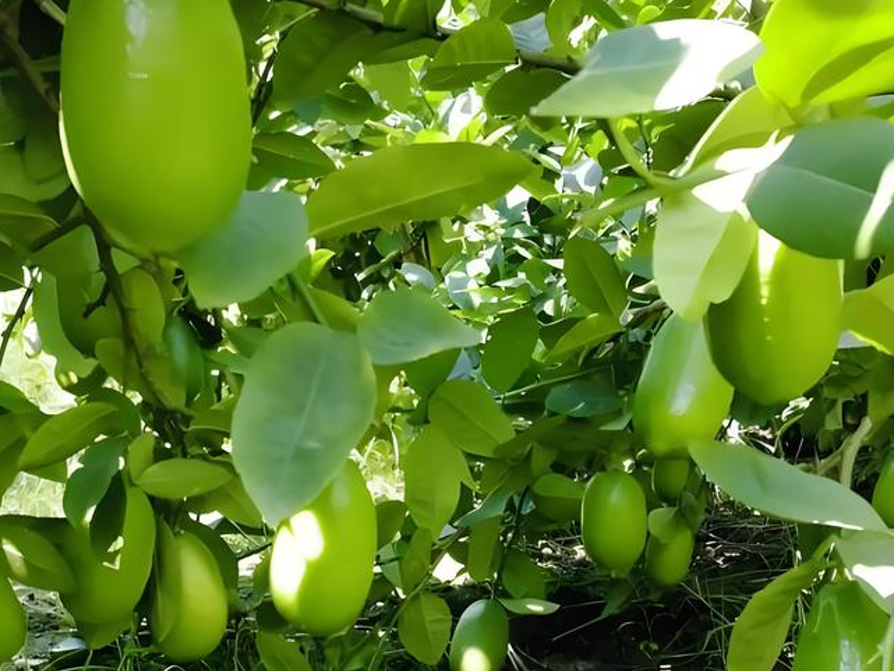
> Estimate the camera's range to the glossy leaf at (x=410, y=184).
42.1 cm
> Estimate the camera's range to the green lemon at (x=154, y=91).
34.0 cm
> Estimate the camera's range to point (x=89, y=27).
34.7 cm
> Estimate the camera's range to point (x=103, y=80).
34.1 cm
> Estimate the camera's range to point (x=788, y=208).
34.1 cm
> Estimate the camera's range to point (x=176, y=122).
34.2 cm
